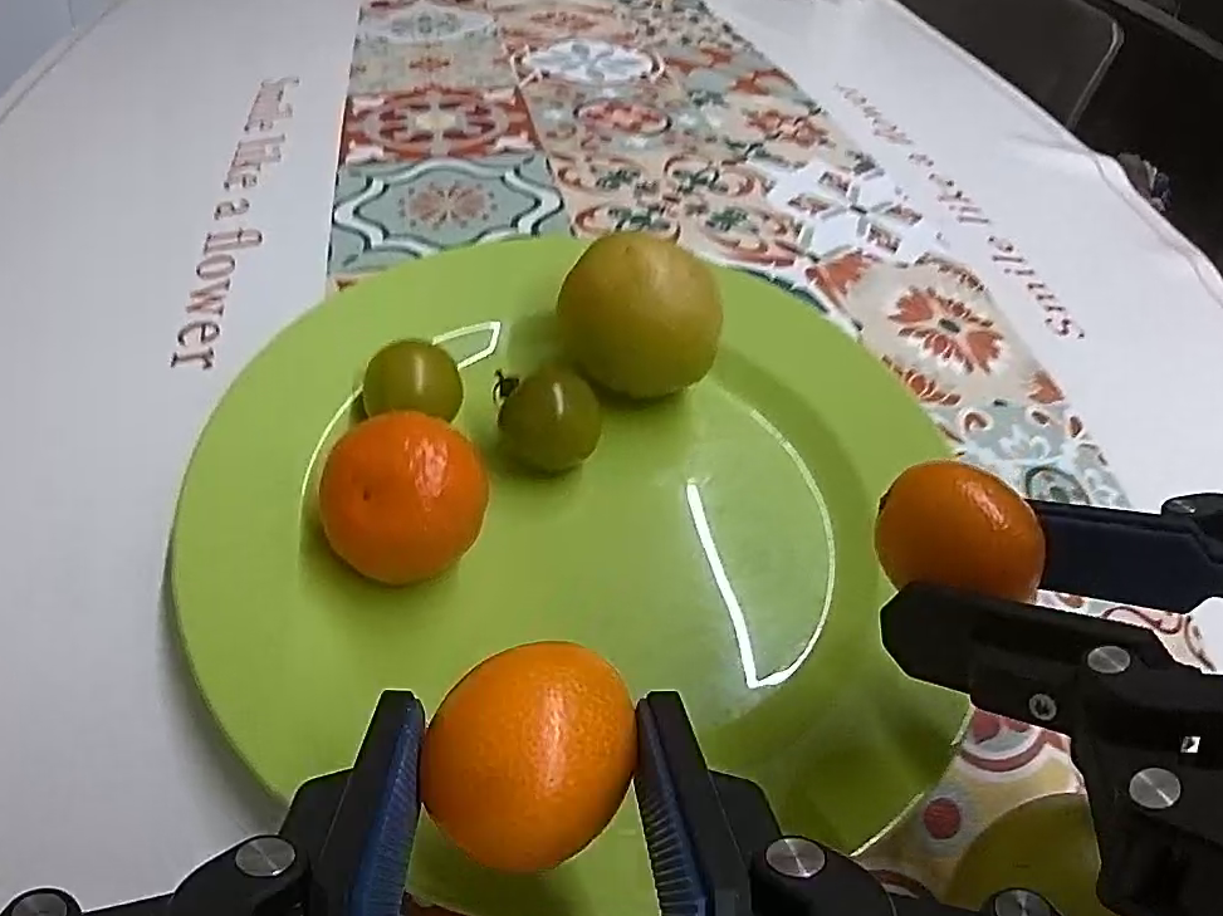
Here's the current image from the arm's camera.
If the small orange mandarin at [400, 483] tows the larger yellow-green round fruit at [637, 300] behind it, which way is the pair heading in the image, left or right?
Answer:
left
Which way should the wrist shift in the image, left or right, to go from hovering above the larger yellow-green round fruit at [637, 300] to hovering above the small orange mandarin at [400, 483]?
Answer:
left
